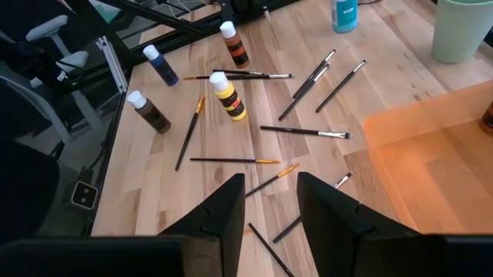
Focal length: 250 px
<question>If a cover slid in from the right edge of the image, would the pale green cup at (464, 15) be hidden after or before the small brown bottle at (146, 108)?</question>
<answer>before</answer>
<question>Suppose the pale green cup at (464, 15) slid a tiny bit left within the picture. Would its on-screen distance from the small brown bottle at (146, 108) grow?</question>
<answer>no</answer>
